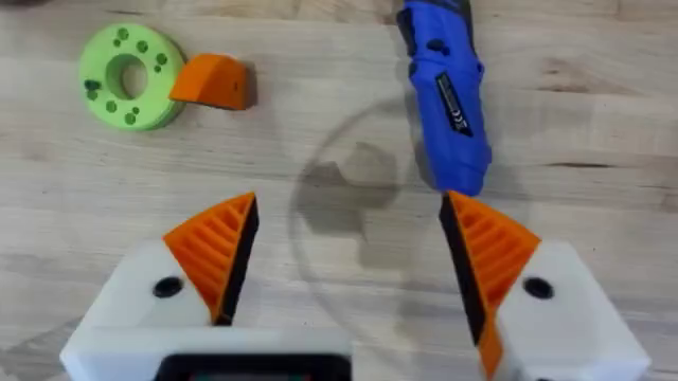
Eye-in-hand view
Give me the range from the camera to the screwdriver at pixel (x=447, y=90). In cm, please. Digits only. 28
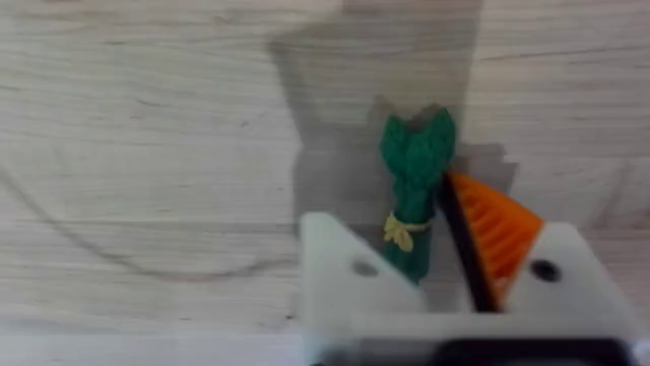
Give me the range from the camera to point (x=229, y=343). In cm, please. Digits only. 23
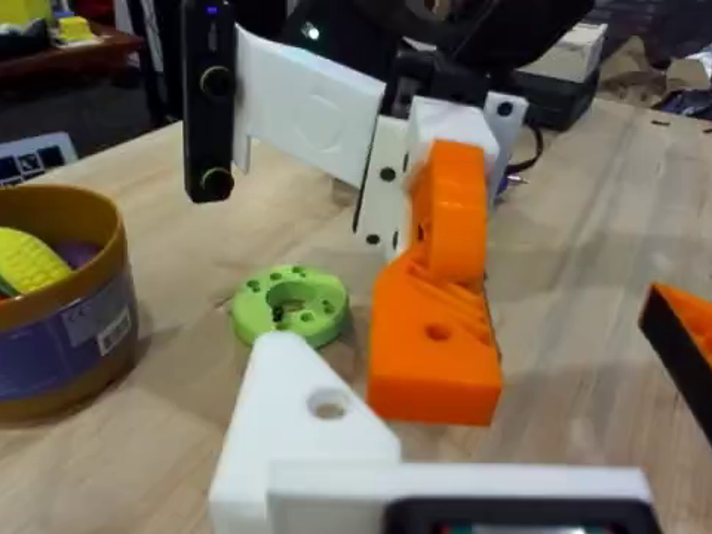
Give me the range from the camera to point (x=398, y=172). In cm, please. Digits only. 26
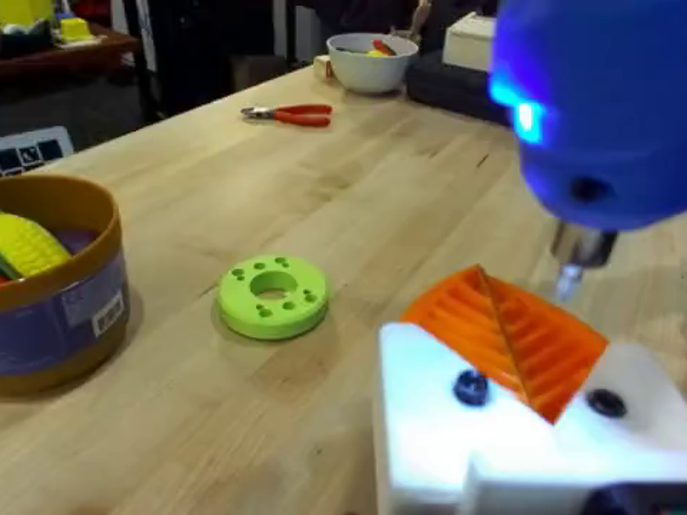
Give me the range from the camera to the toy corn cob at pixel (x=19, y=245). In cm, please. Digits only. 33
